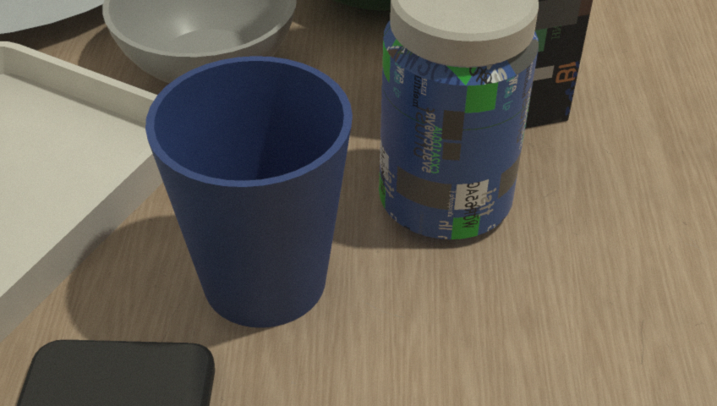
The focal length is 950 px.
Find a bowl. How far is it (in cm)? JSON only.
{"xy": [195, 31], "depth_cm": 52.5}
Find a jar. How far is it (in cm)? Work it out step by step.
Position in the image: (454, 112)
Opposite edges: (381, 116), (526, 120)
Apparent size = √((526 − 381)² + (120 − 116)²) = 145 px
Physical size ≈ 5.8 cm
Depth = focal length × physical size / apparent size = 950 × 5.8 / 145 = 38.0 cm
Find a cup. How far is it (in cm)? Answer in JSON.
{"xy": [260, 222], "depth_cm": 32.9}
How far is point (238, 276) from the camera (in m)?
0.355
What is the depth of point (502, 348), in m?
0.377
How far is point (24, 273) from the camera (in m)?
0.376
